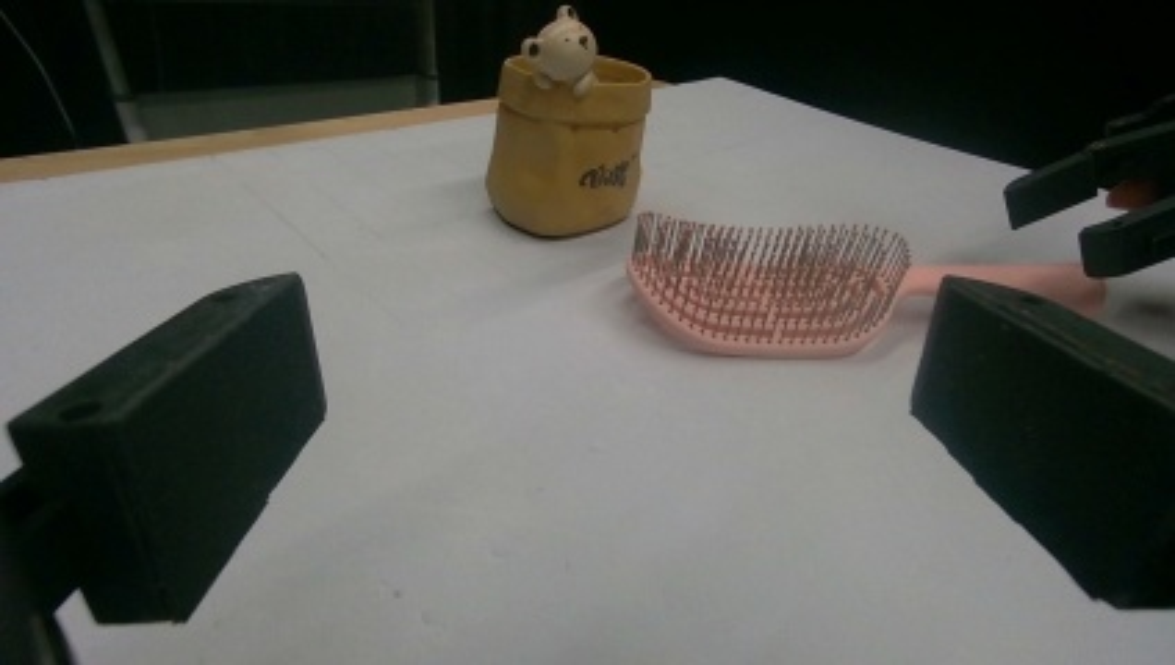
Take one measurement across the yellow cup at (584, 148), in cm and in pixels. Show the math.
Physical size ≈ 7.4 cm
Endpoints: (494, 136), (637, 156)
Size in pixels = √((637 − 494)² + (156 − 136)²) = 144 px
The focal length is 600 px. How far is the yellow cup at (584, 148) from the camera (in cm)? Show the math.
Depth = focal length × physical size / size in pixels = 600 × 7.4 / 144 = 30.8 cm
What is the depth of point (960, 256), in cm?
35.2
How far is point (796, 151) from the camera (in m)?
0.488
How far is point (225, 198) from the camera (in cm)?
31.5
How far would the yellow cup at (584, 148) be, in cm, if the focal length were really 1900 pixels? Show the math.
Depth = focal length × physical size / size in pixels = 1900 × 7.4 / 144 = 97.6 cm
